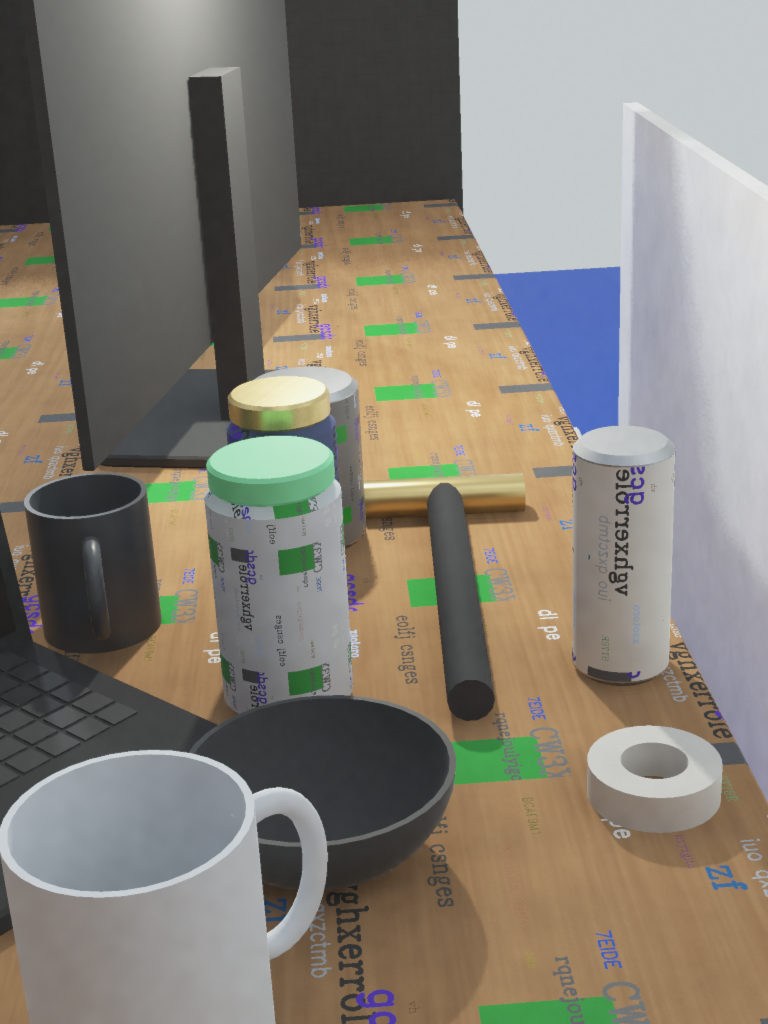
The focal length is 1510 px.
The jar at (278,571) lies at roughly 75.7cm from the camera.
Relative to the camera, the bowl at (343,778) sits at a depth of 72.8cm.
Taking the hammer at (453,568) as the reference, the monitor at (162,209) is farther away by 16.3cm.
